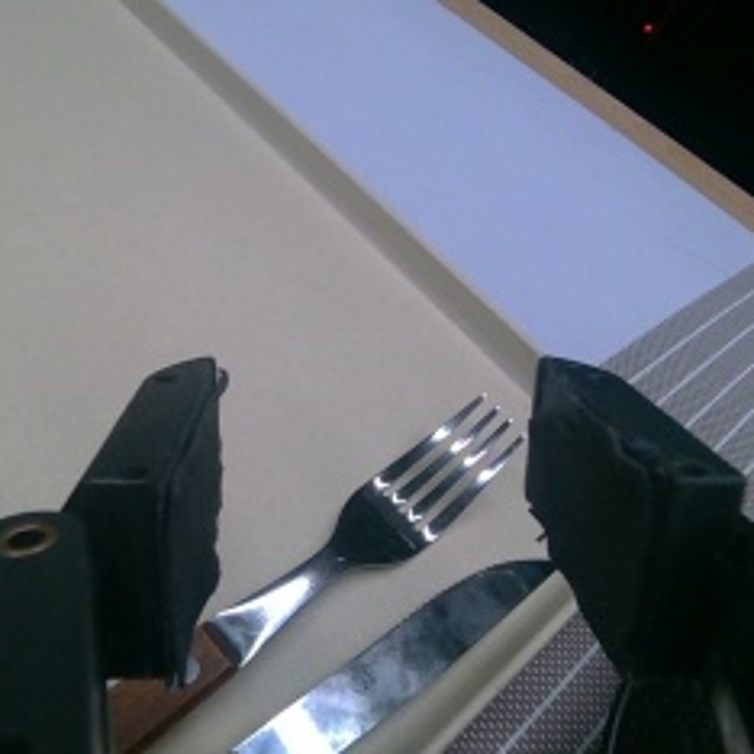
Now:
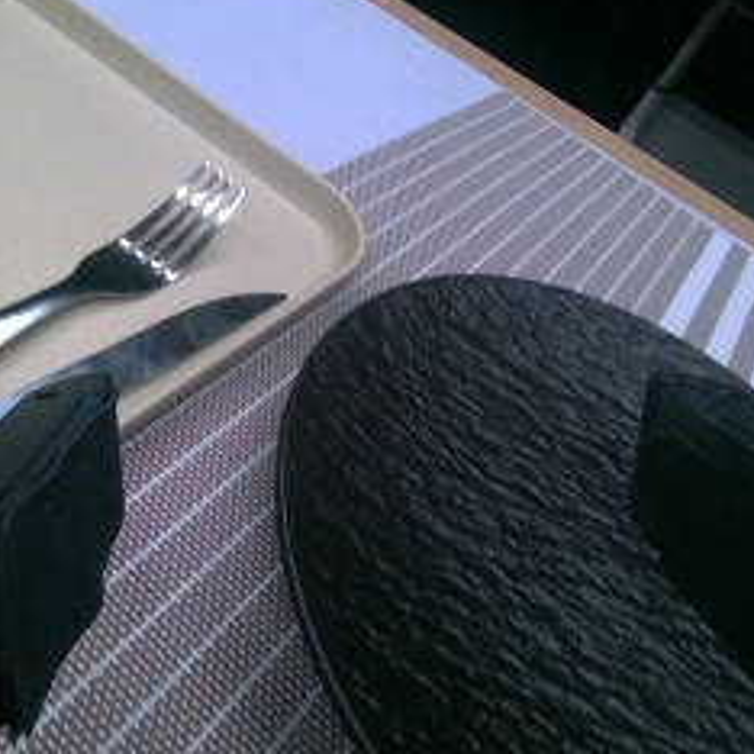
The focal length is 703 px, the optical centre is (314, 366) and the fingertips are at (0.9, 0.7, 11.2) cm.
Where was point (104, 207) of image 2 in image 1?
[358, 432]
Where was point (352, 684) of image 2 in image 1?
out of view
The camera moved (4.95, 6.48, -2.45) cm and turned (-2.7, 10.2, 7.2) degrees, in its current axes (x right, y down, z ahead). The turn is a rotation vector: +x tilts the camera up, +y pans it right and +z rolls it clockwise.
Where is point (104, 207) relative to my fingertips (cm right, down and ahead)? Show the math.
Same point in image 1: (358, 432)
Lens distortion: small
With the camera's turn undone = (358, 432) rotated by (2.7, -10.2, -7.2) degrees = (239, 401)
Shift in y = 401 - 207 = 194 px
Pixels from centre = 401 - 366 = 35 px
Depth = (focal length * move down - pixels from centre * move ahead) / shift = (703 * 6.48 - 35 * (-2.45)) / 194 = (4555.44 - (-85.75)) / 194 = 4641.19 / 194 = 23.9 cm
Right of the camera = (x - centre x) * depth / focal length = (104 - 314) * 23.9 / 703 = -7.1 cm
Down from the camera = (y - centre y) * depth / focal length = (207 - 366) * 23.9 / 703 = -5.4 cm
From the fingertips = (right, down, depth) - fingertips = (-7.1, -5.4, 23.9) - (0.9, 0.7, 11.2) = (-8.0, -6.1, 12.7) cm
Between the fingers? no
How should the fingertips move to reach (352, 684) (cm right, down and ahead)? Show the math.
Same point in image 1: out of view, so can't triangulate
Depth ~ 14.0 cm
Right of the camera = (x - centre x) * depth / focal length = (352 - 314) * 14.0 / 703 = 0.8 cm
Down from the camera = (y - centre y) * depth / focal length = (684 - 366) * 14.0 / 703 = 6.3 cm
From the fingertips = (right, down, depth) - fingertips = (0.8, 6.3, 14.0) - (0.9, 0.7, 11.2) = (-0.1, 5.6, 2.8) cm
Between the fingers? no
